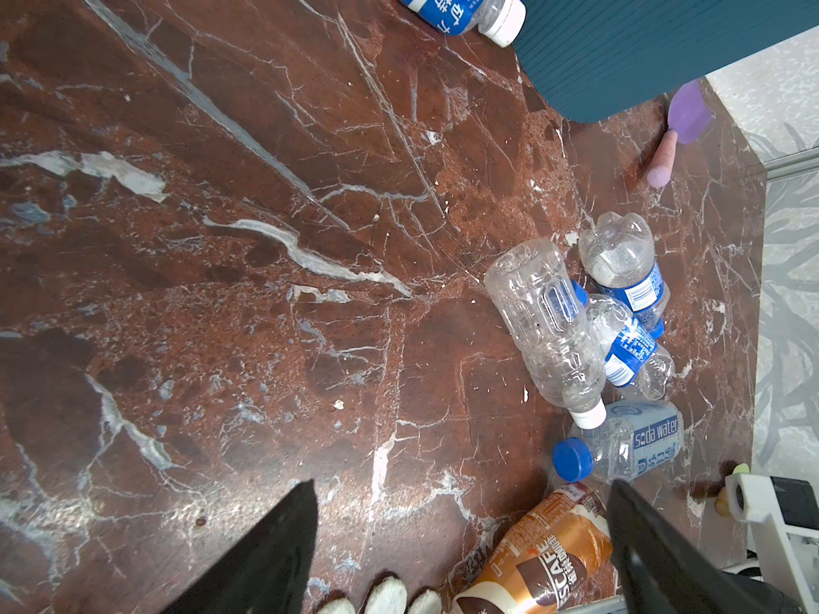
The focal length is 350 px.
Input: To drag the white cap seen at x=502, y=33 across to the blue-labelled bottle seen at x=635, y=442, does it go up or down in the image?
Output: down
Input: If the gripper were moved 540 mm forward, would its fingertips pass beyond the blue label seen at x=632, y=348?
Output: Yes
Input: With the gripper held fixed, is a leftward move what the blue label needs to line up with it?
Output: Yes
Input: Toward which side of the frame must the white cap seen at x=502, y=33 be moved to get to the blue-labelled bottle? Say left or right.
Output: right
Input: To get to the white cap seen at x=502, y=33, does the blue label need to travel up or down in the frame?
Output: up
